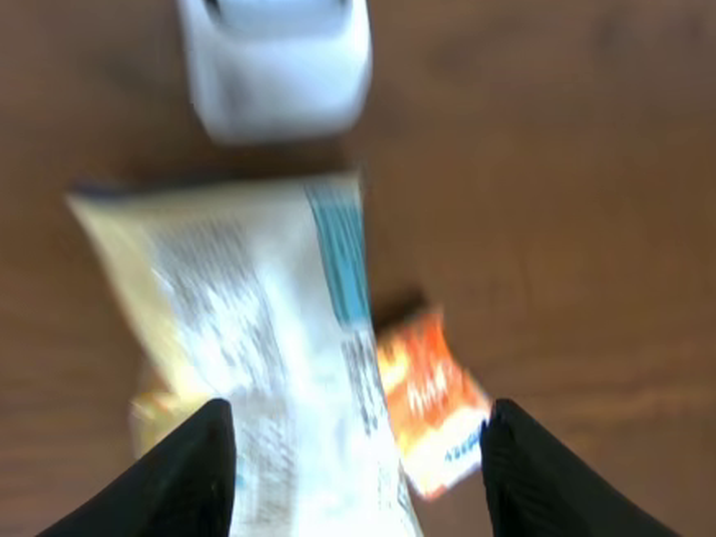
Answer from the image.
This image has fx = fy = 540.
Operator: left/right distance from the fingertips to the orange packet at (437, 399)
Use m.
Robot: 0.038 meters right.
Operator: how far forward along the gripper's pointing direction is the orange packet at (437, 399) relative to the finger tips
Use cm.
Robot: Roughly 11.8 centimeters.
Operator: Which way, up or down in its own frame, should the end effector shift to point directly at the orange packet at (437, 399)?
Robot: Down.
